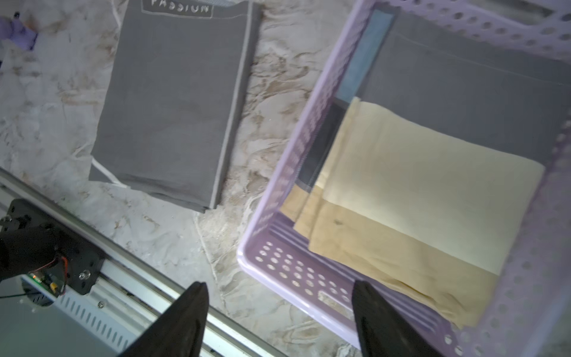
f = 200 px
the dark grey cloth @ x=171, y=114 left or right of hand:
left
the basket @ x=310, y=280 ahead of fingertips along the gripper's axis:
3 in
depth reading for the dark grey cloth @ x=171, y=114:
12 in
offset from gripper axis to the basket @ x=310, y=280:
right: 1 in, down: 4 in
